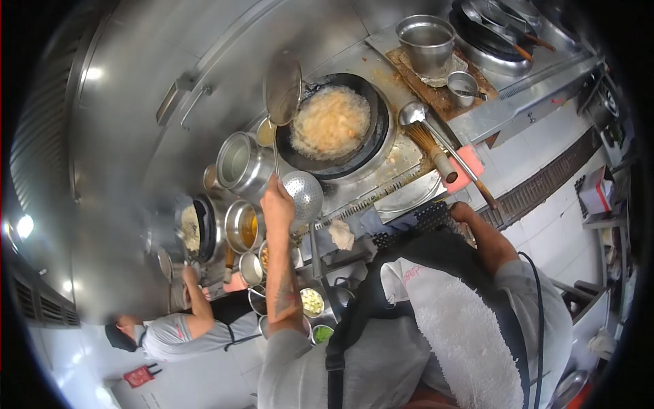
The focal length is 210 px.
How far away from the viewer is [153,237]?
1.394m

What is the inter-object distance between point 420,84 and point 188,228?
1688 millimetres

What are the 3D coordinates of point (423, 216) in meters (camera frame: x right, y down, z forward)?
(0.697, 0.035, 1.377)

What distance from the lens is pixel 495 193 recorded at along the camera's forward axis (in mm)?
1130

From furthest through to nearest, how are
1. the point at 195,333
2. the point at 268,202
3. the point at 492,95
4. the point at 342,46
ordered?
the point at 342,46
the point at 195,333
the point at 492,95
the point at 268,202

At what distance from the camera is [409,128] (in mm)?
748

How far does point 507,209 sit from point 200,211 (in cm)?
212.3

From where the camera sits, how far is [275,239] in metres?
0.429

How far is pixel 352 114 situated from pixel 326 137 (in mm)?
134

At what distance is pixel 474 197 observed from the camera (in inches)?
47.37

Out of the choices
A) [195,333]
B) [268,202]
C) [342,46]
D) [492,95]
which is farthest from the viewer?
[342,46]

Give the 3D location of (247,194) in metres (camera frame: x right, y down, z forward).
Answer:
(-0.450, -0.100, 1.130)

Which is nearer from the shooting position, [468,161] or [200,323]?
[468,161]

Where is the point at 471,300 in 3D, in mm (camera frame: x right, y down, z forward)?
(156, 95, 169)

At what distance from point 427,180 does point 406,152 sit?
181mm

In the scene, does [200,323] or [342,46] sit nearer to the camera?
[200,323]

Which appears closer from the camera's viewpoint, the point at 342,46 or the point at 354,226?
the point at 354,226

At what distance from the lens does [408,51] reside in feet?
2.010

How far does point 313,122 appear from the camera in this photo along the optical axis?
798 millimetres

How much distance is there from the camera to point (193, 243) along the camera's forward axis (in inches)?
50.61

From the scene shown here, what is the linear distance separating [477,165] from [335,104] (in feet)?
1.928

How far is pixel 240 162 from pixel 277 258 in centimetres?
83.5

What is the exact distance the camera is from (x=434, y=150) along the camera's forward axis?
24.80 inches
